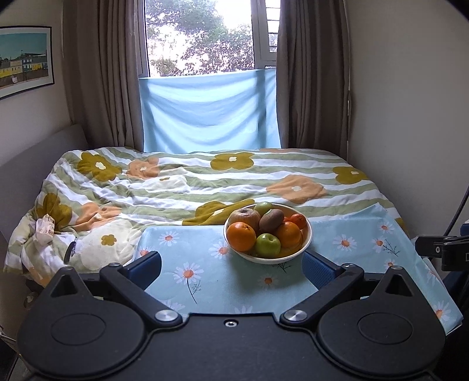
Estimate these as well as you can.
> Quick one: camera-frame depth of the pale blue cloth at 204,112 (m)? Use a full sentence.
In this image, the depth of the pale blue cloth at 204,112 is roughly 1.647 metres.
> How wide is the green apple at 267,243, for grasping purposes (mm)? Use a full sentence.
Side to side, the width of the green apple at 267,243 is about 52 millimetres.
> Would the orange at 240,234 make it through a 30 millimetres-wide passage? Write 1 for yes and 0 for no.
0
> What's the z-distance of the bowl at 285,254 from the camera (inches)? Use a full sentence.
Measured from the camera, the bowl at 285,254 is 17.5 inches away.
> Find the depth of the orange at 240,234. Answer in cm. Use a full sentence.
The depth of the orange at 240,234 is 42.0 centimetres.
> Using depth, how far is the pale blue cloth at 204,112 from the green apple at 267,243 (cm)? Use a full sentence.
The distance of the pale blue cloth at 204,112 from the green apple at 267,243 is about 149.6 centimetres.
